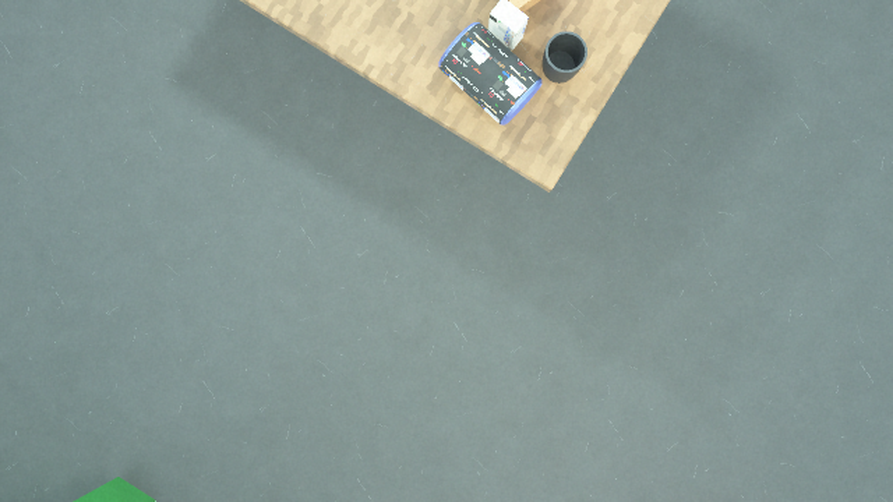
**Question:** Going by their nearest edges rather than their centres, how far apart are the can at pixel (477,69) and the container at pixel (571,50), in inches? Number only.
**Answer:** 0.5

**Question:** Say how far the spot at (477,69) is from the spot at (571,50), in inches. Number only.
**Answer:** 5.3

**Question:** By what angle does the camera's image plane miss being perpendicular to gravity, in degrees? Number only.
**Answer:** 3

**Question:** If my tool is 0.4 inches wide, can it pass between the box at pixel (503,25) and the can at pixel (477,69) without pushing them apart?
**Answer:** No.

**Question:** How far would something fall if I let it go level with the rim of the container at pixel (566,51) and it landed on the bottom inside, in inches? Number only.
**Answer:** 2.7

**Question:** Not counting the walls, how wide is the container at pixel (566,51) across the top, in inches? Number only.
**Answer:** 1.7

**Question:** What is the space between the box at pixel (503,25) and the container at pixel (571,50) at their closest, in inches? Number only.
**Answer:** 1.3

